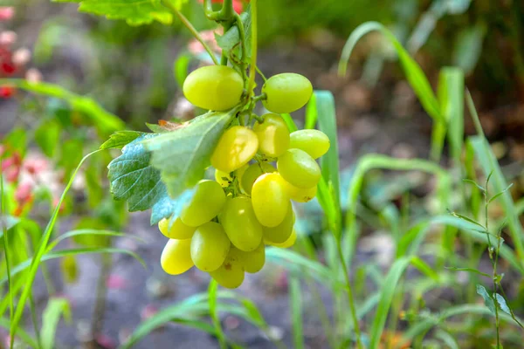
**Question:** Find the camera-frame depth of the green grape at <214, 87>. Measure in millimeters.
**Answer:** The camera is 286 mm from the green grape at <214, 87>.

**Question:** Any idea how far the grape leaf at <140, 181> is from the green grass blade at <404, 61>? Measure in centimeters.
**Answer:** Approximately 25.5 cm.

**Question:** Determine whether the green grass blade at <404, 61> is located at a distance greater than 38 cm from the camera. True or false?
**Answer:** True

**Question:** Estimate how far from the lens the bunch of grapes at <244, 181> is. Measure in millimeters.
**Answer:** The camera is 314 mm from the bunch of grapes at <244, 181>.

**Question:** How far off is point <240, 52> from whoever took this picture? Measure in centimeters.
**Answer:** Roughly 30.4 cm.

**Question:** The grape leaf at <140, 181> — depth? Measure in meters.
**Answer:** I'd estimate 0.301 m.

